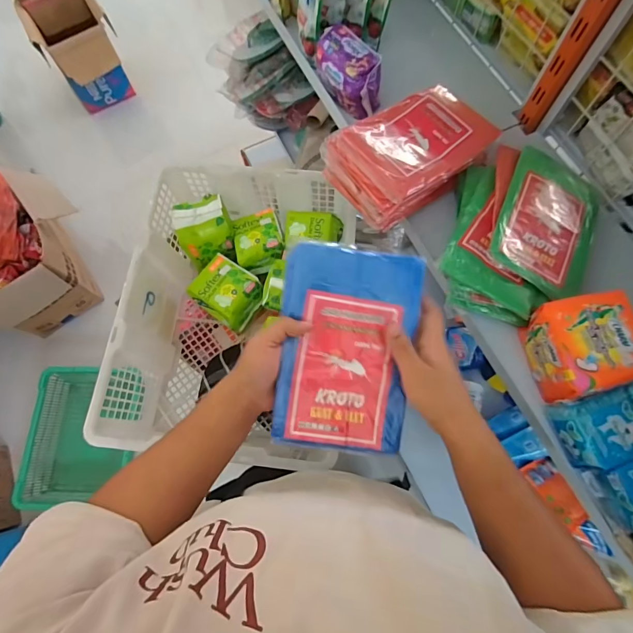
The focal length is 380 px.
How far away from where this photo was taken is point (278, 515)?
298mm

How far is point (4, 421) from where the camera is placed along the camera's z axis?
1.48m

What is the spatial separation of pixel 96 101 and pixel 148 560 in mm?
2075

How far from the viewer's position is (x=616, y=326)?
1.442 feet

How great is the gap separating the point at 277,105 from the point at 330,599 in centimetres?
107.0

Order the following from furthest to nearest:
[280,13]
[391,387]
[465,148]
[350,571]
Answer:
[280,13], [465,148], [391,387], [350,571]

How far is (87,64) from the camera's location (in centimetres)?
160.0

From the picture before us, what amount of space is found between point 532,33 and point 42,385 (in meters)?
1.59

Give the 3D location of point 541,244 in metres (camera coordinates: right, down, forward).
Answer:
(0.296, -0.095, 0.504)

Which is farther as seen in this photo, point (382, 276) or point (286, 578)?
point (382, 276)

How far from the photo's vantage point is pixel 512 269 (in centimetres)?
48.4

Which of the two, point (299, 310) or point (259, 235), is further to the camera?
point (259, 235)

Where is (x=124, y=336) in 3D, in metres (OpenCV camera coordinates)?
(-0.289, 0.030, 0.576)

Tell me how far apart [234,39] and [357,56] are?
62.6cm

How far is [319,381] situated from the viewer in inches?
15.14

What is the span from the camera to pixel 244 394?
0.38 metres

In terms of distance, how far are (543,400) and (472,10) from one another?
67.5 cm

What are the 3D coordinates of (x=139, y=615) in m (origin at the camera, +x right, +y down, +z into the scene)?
(-0.095, 0.161, 0.205)

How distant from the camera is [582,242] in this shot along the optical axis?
520 mm

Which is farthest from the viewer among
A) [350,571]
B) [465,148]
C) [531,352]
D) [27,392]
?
[27,392]

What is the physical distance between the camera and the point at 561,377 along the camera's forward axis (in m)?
0.44

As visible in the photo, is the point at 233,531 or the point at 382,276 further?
the point at 382,276

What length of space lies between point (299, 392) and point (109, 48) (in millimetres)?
1919
